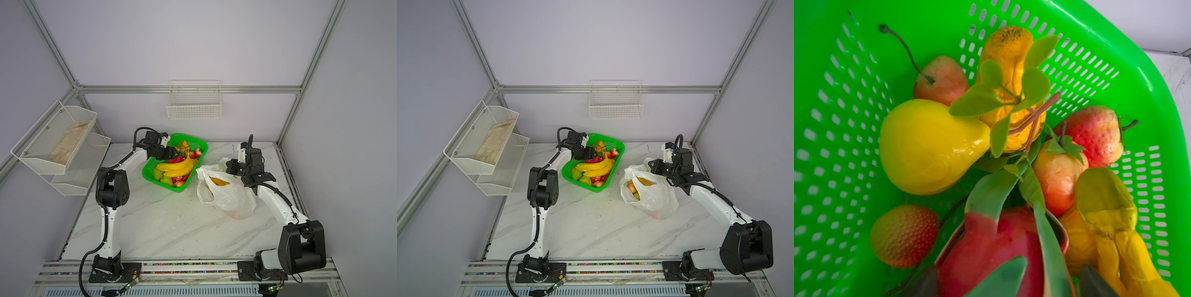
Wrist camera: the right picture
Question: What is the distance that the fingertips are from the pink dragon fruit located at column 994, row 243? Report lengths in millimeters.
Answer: 17

